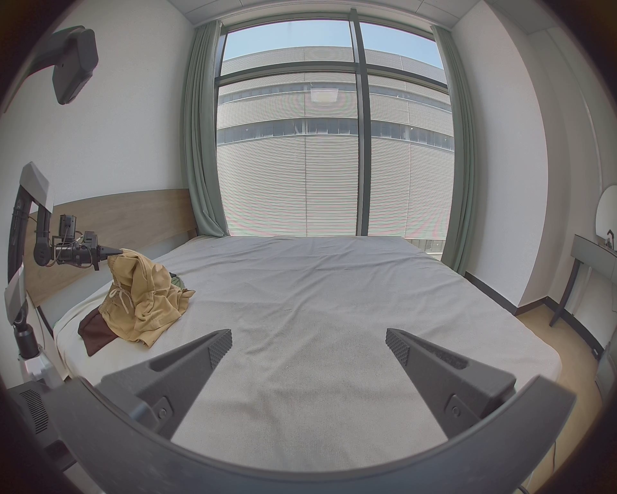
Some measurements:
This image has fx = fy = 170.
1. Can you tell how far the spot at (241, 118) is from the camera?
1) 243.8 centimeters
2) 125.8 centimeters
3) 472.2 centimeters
2
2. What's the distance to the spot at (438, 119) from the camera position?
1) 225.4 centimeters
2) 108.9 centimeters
2
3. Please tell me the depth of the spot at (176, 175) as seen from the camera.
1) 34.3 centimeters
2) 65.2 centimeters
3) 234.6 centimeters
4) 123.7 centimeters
4
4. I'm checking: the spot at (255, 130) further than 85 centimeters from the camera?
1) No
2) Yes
2
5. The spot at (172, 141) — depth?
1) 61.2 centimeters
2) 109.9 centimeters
2
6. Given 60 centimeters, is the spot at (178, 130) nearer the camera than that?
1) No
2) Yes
1
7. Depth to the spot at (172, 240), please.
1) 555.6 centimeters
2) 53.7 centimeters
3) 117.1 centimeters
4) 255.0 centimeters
3
